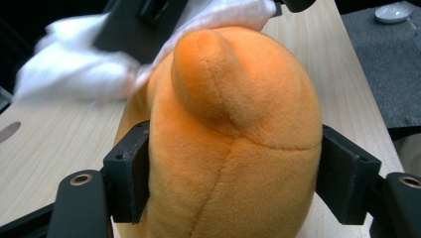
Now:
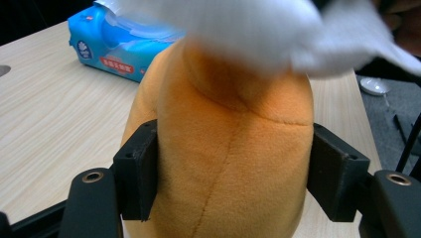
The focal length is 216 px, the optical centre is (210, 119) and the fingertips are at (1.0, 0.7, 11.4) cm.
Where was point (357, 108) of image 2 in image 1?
[347, 53]
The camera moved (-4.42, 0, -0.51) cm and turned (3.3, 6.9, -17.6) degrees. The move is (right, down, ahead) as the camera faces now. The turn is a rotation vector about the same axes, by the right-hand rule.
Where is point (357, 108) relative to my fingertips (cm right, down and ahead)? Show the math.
Same point in image 1: (347, 53)
Lens distortion: small
Without the rotation = (347, 53) rotated by (-3.3, -6.9, 17.6) degrees = (322, 107)
Disparity in x = 322 - 357 = -35 px
Pixels from centre = 322 - 210 = 112 px
Depth = (focal length · move right - pixels from centre · move ahead) / disparity = (216 · (-4.42) - 112 · (-0.51)) / (-35) = (-954.72 - (-57.12)) / (-35) = -897.6 / (-35) = 25.6 cm
Right of the camera ≈ 17.6 cm
Down from the camera ≈ -1.3 cm
From the fingertips = (right, down, depth) - fingertips = (17.6, -1.3, 25.6) - (1.0, 0.7, 11.4) = (16.6, -2.0, 14.2) cm
If I closed now, would that point be between the fingertips? no
